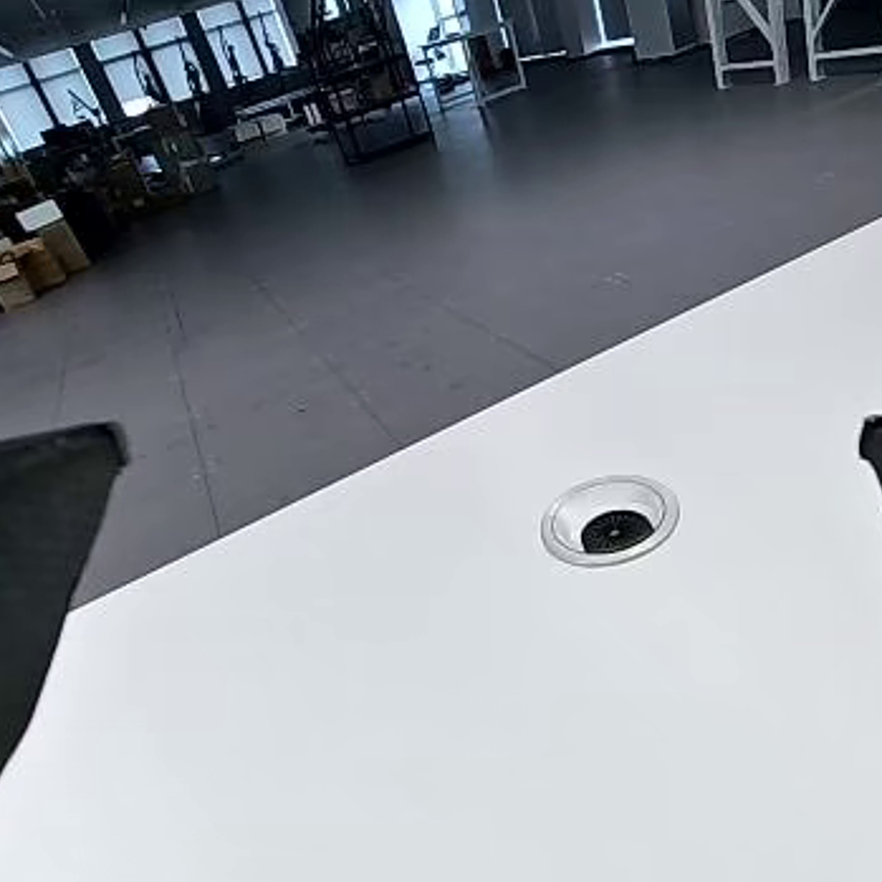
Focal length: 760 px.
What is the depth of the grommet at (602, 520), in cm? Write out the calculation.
Actual size ~ 6.7 cm
Edges: (544, 520), (676, 520)
Size in pixels = 676 - 544 = 132 px
Depth = focal length * actual size / size in pixels = 760 * 6.7 / 132 = 38.6 cm
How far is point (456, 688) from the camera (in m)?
0.302
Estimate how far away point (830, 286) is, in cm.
54.3
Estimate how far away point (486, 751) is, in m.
0.270
